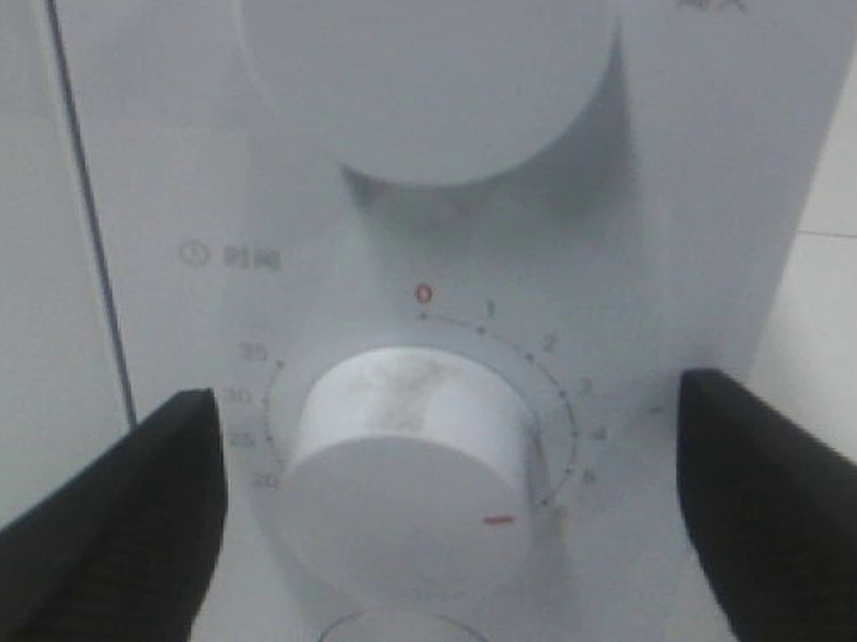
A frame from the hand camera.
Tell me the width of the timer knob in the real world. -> 3.5 cm or so.
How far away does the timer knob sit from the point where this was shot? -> About 11.4 cm.
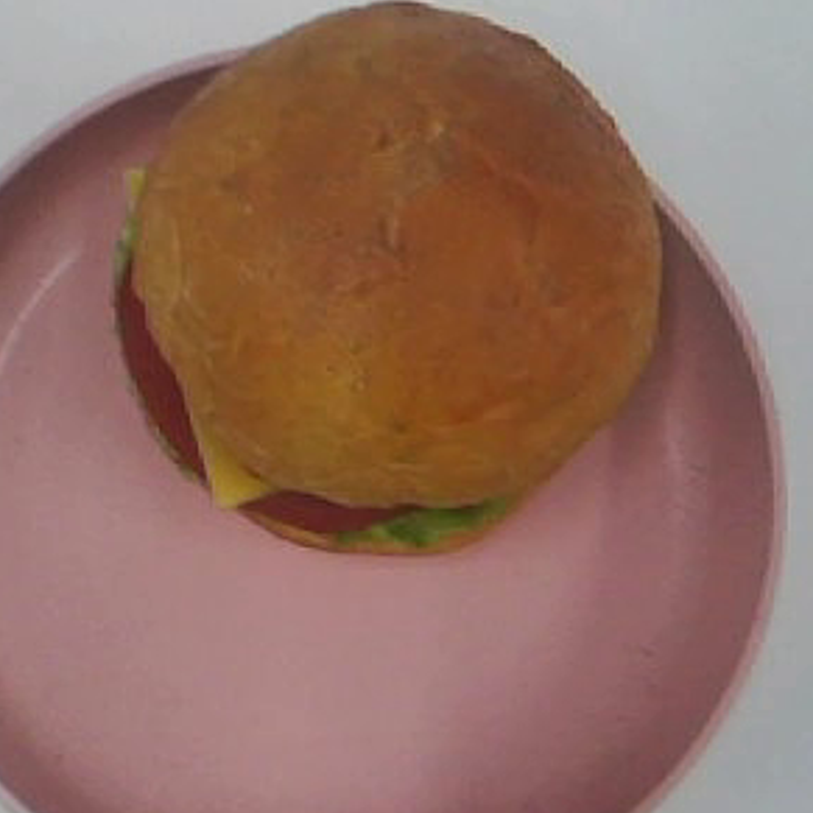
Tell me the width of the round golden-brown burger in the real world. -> 11.4 cm or so.
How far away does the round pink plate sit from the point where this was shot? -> About 33.4 cm.
